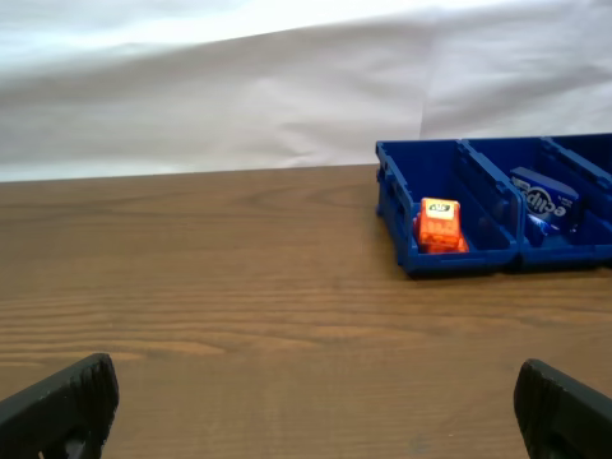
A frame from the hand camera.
the white backdrop at (163, 88) camera distance: 21.6 inches
the surface at (349, 310) camera depth: 14.1 inches
estimated depth of the surface at (139, 140): 23.0 inches
the surface at (386, 75) z-depth: 21.7 inches
